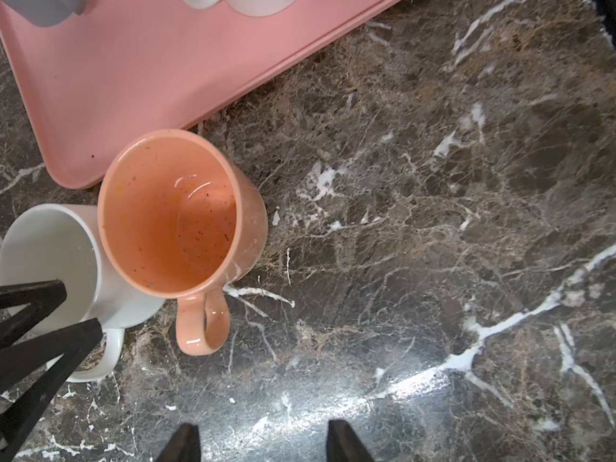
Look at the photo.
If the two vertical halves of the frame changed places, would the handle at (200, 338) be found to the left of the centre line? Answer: No
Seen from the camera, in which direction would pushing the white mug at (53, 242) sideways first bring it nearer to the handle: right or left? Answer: Right
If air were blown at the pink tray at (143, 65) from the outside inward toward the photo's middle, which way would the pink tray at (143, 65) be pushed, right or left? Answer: Right
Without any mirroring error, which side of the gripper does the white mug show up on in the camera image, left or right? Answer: Left
